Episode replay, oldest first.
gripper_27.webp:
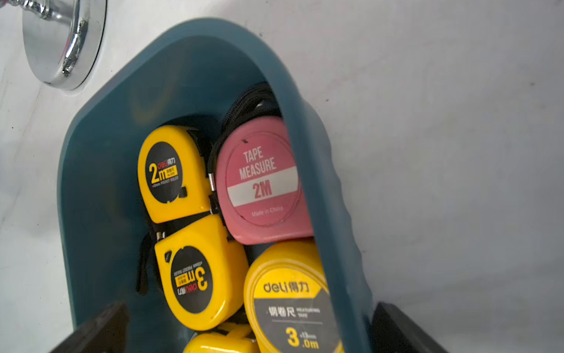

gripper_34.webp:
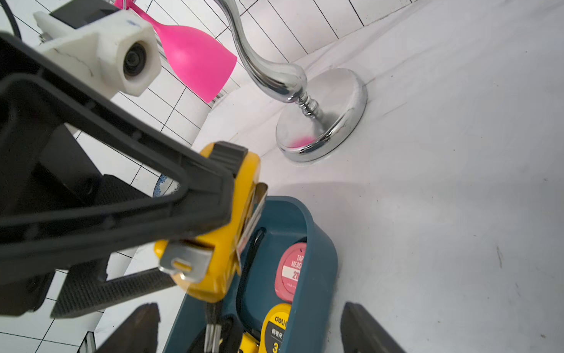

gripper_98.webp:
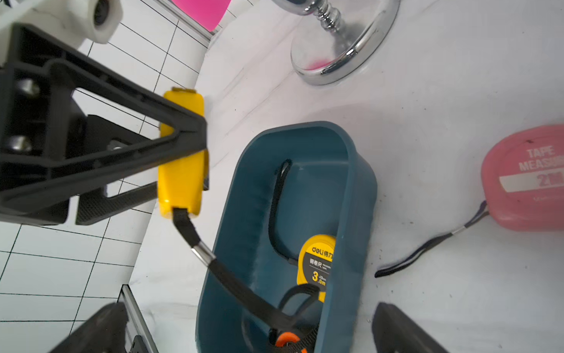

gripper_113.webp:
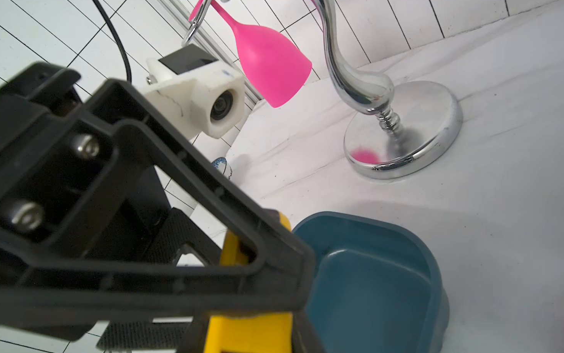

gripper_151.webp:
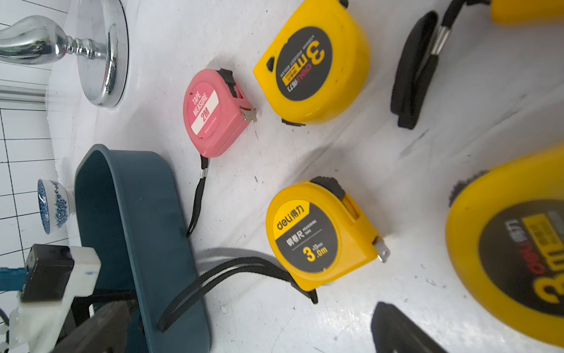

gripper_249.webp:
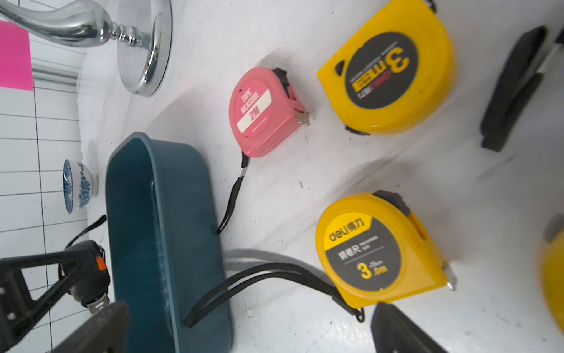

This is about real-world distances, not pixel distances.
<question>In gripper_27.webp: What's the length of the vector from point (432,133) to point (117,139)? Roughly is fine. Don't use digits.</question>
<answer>seven inches</answer>
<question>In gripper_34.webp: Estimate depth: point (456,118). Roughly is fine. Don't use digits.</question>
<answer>eleven inches</answer>
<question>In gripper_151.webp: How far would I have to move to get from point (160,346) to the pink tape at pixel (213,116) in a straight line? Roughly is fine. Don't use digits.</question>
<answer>seven inches</answer>
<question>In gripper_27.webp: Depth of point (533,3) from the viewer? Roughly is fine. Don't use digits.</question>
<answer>four inches</answer>
